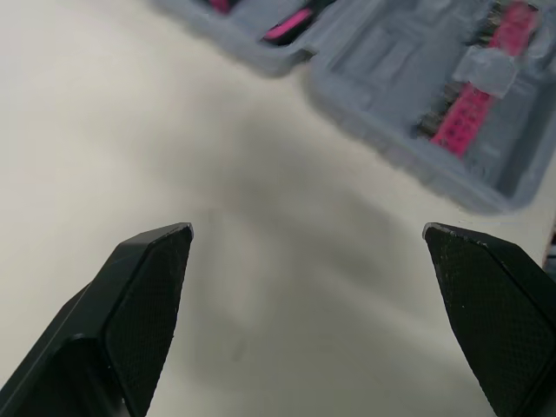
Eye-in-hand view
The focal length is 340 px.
The spot at pixel (x=169, y=294) and the spot at pixel (x=299, y=42) differ in depth, and the closer of them is the spot at pixel (x=169, y=294).
The depth of the spot at pixel (x=321, y=165) is 166 mm.
Checking the spot at pixel (x=298, y=184) against the spot at pixel (x=387, y=28), the farther from the camera turns out to be the spot at pixel (x=387, y=28).
The distance between the camera and the spot at pixel (x=219, y=155) comes out to 160 mm.
